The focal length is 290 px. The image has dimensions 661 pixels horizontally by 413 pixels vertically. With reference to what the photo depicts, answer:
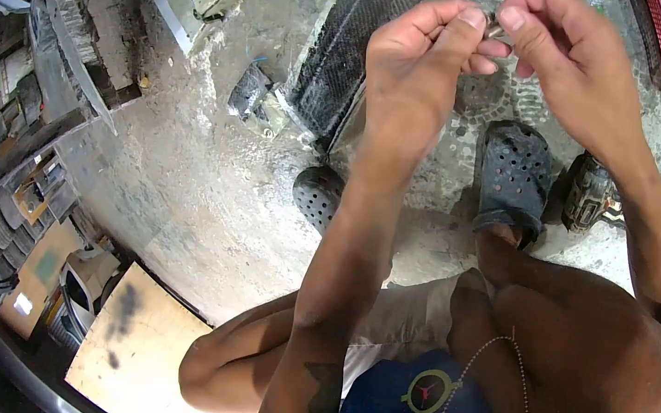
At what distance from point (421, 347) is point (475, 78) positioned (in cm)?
38.6

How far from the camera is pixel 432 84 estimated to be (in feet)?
0.478

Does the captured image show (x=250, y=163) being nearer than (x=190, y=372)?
No

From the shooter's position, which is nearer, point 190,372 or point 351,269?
point 351,269

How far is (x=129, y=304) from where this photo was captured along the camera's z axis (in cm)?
145.9

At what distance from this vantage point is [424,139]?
0.176 meters

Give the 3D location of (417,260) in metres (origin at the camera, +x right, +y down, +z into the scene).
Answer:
(0.191, 0.120, 0.598)

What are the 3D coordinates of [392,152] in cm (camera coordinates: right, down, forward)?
(4.2, -3.7, 18.7)

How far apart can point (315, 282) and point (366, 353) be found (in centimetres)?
19.5

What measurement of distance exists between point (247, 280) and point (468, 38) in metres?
1.048

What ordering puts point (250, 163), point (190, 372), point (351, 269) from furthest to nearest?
point (250, 163) → point (190, 372) → point (351, 269)

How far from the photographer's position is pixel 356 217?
0.235 m

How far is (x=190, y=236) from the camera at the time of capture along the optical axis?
0.994m

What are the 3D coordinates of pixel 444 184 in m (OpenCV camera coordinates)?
(0.191, -0.039, 0.450)

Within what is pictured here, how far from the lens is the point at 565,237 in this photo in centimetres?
39.3

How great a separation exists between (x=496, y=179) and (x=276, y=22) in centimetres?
41.0

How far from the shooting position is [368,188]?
0.214m

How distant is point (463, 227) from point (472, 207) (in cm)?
5.1

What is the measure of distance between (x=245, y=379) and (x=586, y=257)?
0.664 metres

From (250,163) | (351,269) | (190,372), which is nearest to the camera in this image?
(351,269)

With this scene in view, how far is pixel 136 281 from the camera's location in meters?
1.492

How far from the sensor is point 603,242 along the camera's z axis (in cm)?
35.6
